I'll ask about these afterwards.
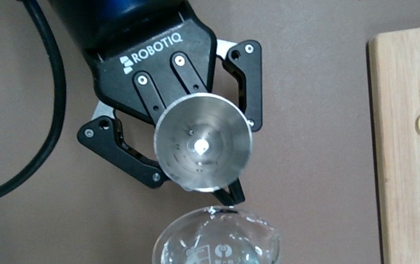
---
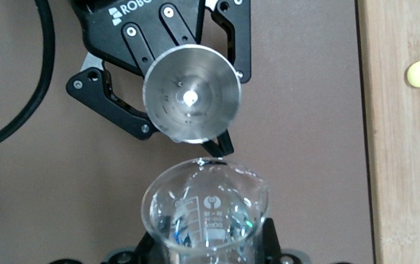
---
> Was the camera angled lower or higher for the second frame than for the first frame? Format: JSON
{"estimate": "lower"}
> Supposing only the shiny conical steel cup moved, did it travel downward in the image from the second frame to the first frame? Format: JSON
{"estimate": "yes"}
